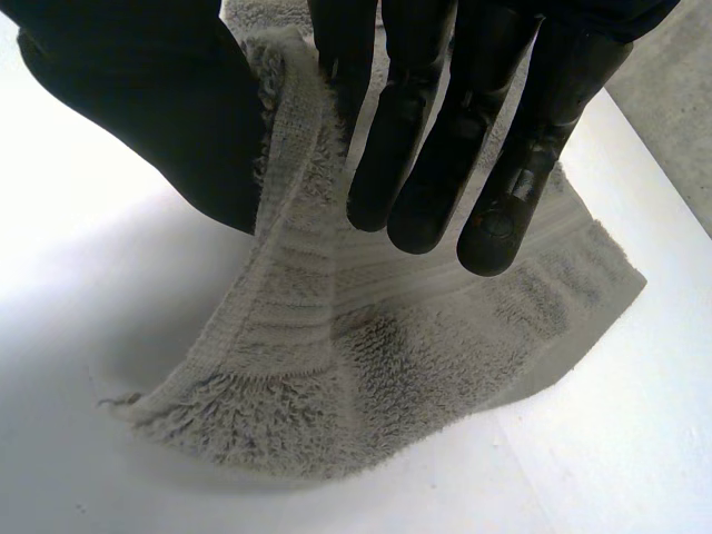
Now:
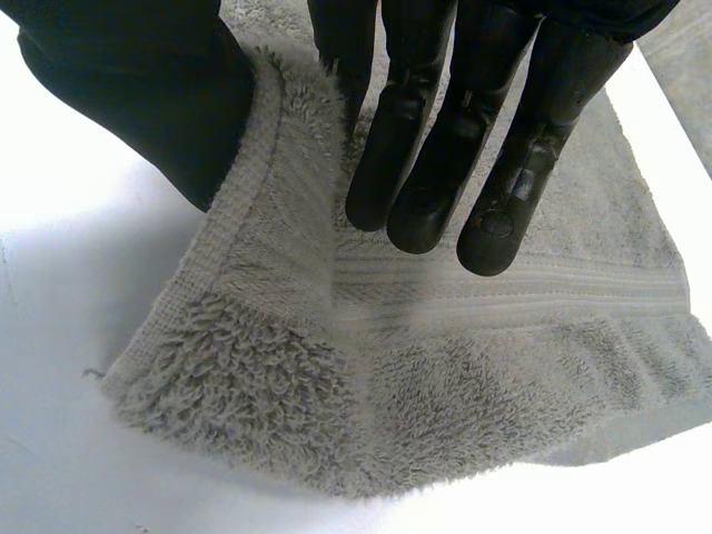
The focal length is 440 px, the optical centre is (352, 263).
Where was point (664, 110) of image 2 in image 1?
[623, 126]
